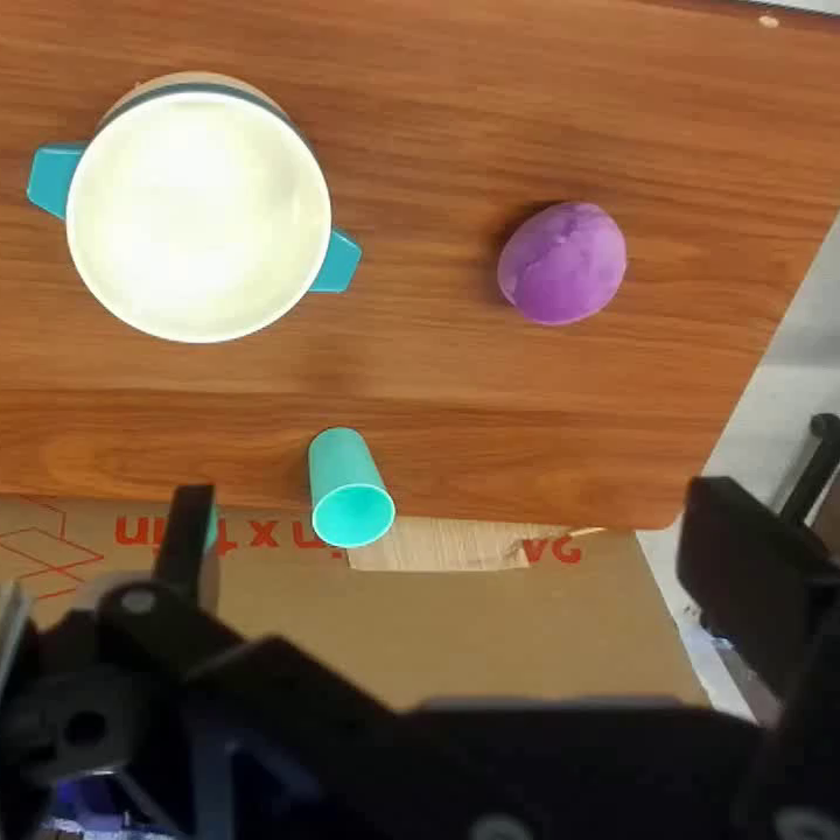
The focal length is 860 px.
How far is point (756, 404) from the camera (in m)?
1.47
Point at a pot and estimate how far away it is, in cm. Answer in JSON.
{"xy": [200, 217], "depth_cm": 43.6}
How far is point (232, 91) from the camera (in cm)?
38.8
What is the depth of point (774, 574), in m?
0.13
